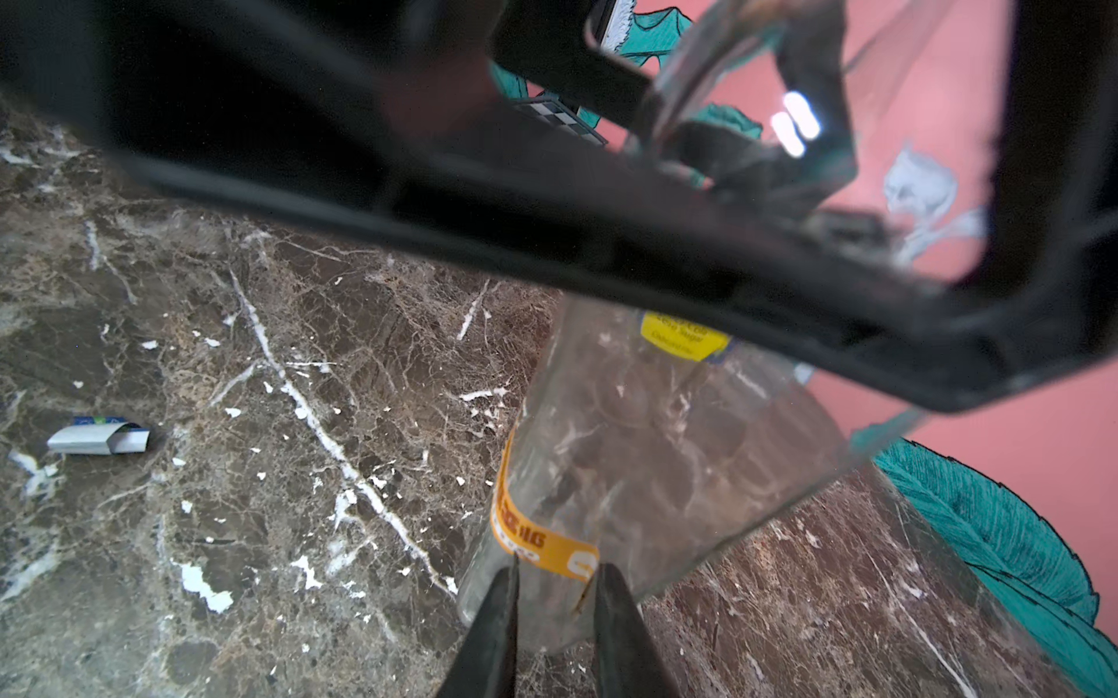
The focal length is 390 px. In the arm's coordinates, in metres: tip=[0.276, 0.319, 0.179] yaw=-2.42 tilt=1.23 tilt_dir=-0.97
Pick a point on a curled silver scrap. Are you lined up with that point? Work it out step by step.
Curled silver scrap: at (100, 438)
Where the gripper would land if lowered straight down: (450, 671)
Gap right in the image ~ -0.195 m
Gap up in the image ~ 0.077 m
Image right, in the arm's axes = (cos(yaw), sin(yaw)) = (cos(-2.42), sin(-2.42)) = (-0.751, -0.661)
Image up, in the arm's axes = (-sin(yaw), cos(yaw)) = (0.661, -0.751)
Move = gap right * image right + gap up * image up = -0.195 * (-0.751, -0.661) + 0.077 * (0.661, -0.751) = (0.197, 0.071) m
Target = tip + move = (0.276, 0.319) + (0.197, 0.071) = (0.473, 0.390) m
Distance to move = sqrt(0.197**2 + 0.071**2) = 0.209 m
Lined up (within 0.02 m)? 0.209 >= 0.02, so no
